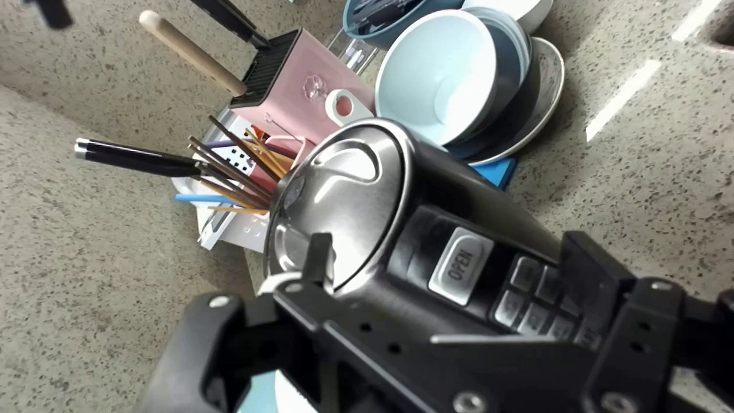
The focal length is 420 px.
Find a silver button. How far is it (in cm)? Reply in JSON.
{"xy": [467, 250], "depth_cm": 17.1}
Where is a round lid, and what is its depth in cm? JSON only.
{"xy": [340, 195], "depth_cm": 21.8}
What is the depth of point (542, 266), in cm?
16.9
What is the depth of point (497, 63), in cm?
39.8
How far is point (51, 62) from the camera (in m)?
0.692
